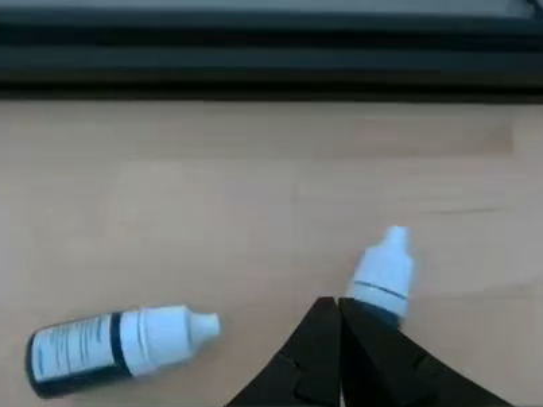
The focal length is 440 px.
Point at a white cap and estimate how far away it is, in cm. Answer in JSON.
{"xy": [377, 287], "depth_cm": 12.4}
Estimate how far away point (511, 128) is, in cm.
15.2
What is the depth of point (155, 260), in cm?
13.6
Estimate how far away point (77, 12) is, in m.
0.137
